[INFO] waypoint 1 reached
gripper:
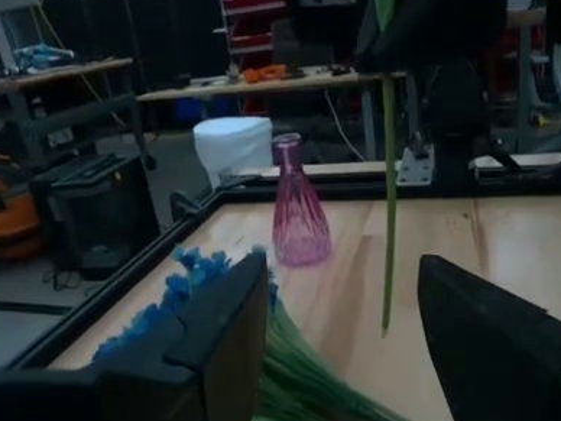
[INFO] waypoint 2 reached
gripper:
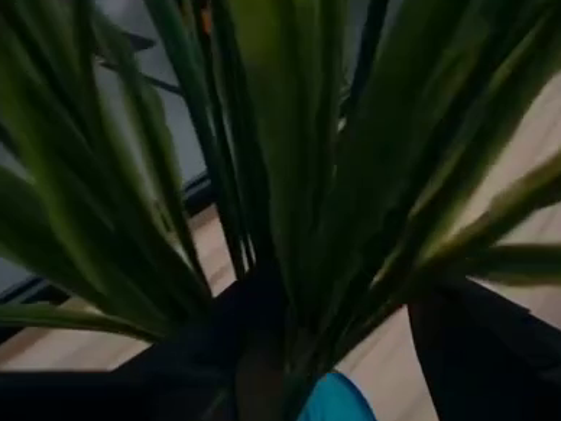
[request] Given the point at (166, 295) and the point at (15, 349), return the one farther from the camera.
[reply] the point at (15, 349)
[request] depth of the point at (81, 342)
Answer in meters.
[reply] 0.294m
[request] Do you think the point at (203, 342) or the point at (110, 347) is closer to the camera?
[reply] the point at (203, 342)
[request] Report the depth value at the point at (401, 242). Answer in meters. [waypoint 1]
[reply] 0.555m
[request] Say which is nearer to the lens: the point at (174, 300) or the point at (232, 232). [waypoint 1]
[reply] the point at (174, 300)
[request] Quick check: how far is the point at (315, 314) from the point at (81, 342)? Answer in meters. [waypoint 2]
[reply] 0.243m
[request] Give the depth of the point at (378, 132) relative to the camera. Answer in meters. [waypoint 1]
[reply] 2.925m
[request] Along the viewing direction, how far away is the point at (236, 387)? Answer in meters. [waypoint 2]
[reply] 0.063m
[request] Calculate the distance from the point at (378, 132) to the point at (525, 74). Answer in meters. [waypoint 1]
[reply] 0.895m
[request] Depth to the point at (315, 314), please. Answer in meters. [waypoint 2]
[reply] 0.096m
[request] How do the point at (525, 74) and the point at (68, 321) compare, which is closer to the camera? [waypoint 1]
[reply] the point at (68, 321)
